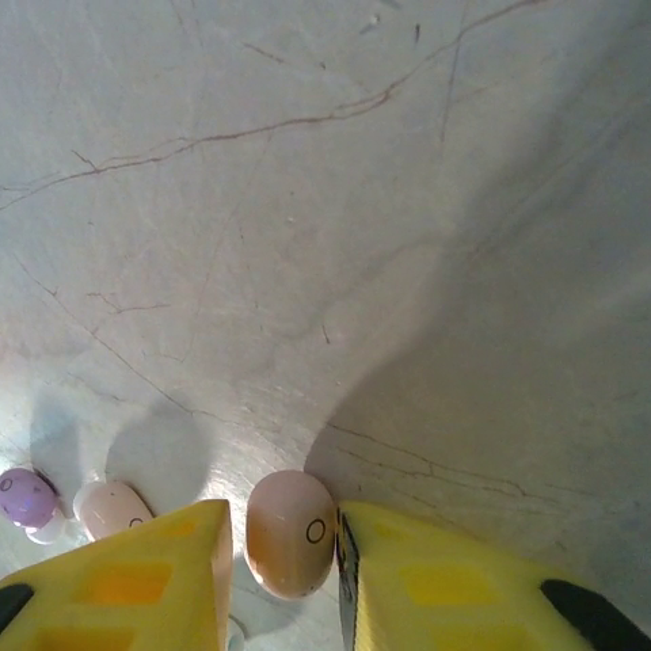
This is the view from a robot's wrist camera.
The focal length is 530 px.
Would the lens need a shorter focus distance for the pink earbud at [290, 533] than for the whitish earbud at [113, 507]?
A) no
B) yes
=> B
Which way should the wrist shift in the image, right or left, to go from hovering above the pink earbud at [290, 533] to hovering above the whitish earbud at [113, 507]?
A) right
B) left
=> B
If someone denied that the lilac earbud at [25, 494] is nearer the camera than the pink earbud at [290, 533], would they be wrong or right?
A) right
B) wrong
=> A
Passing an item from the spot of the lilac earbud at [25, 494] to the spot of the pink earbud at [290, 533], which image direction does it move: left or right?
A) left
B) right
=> B
